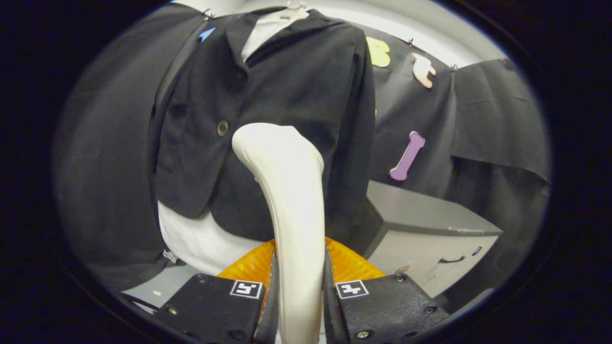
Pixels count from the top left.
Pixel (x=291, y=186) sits 121 mm from the camera.
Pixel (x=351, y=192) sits 280 mm from the camera.
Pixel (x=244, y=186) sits 261 mm from the camera.
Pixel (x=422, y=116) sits 722 mm from the camera.
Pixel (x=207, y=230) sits 264 mm from the camera.
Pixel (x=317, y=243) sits 107 mm from the camera.
